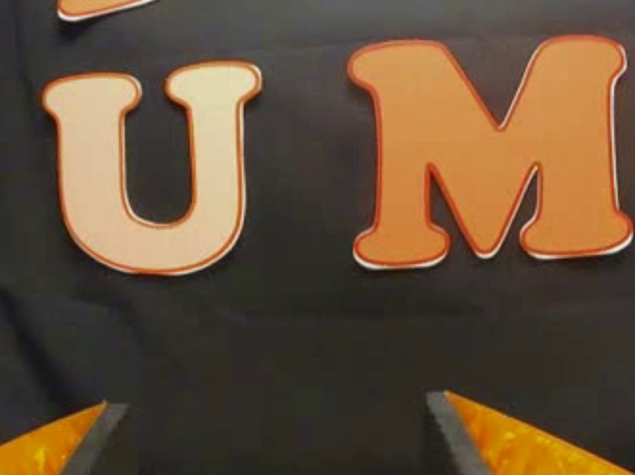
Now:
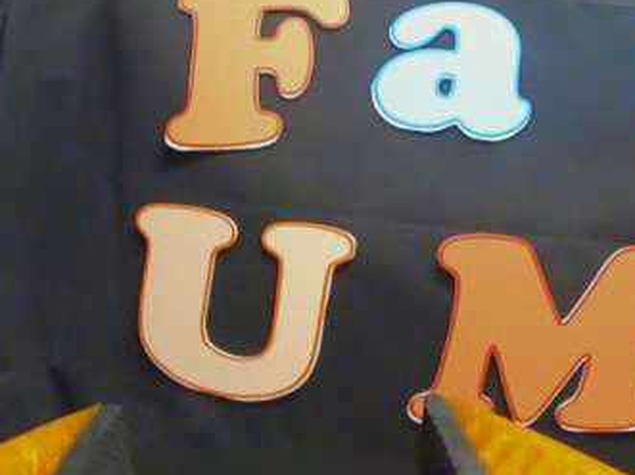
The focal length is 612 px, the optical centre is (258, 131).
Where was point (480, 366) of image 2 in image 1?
[421, 190]
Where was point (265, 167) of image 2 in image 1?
[160, 20]
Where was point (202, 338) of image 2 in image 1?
[125, 210]
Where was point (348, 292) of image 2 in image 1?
[262, 128]
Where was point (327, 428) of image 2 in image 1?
[273, 295]
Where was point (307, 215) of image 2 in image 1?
[208, 56]
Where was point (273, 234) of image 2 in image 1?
[176, 82]
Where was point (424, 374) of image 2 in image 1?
[363, 209]
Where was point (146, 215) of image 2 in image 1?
[52, 93]
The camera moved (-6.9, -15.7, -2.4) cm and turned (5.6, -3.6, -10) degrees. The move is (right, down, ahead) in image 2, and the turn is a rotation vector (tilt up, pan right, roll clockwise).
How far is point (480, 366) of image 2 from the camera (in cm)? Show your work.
Same point in image 1: (421, 190)
Lens distortion: too large to triangulate
Estimated depth ≈ 67.7 cm
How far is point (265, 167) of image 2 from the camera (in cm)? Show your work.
Same point in image 1: (160, 20)
Lens distortion: too large to triangulate
Estimated depth ≈ 84.0 cm
